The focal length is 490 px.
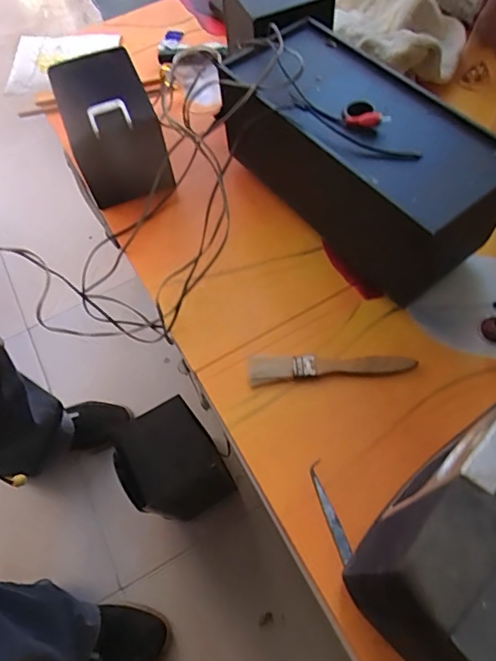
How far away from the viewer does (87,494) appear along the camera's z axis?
0.928 m

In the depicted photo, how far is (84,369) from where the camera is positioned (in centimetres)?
109.6

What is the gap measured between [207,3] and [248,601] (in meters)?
0.972

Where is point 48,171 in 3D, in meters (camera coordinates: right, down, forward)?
(-0.666, -0.531, 1.611)

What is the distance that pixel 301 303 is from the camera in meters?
0.486

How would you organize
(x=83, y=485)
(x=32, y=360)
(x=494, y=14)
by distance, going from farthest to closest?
(x=32, y=360), (x=83, y=485), (x=494, y=14)

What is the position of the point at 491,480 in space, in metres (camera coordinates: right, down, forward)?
(0.099, 0.061, 0.198)

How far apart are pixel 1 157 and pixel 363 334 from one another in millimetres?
1666

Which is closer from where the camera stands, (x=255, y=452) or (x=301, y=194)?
(x=255, y=452)

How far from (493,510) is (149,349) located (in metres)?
0.922

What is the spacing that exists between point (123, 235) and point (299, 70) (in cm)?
25.4

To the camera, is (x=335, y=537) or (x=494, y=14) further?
(x=494, y=14)

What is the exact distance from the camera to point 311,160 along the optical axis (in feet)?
1.438

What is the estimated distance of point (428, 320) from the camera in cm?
45.5

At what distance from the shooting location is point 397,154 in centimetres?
39.5

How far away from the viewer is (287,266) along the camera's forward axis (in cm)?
50.6

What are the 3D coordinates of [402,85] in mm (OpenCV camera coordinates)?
(139, -221, 428)

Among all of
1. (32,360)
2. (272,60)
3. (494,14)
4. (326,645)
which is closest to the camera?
(272,60)

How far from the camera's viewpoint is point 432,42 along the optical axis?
1.674 feet

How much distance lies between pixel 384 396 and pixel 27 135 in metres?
1.592

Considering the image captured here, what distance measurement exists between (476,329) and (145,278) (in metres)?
0.328

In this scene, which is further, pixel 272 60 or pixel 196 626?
pixel 196 626

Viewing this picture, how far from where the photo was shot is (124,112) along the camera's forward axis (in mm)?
494
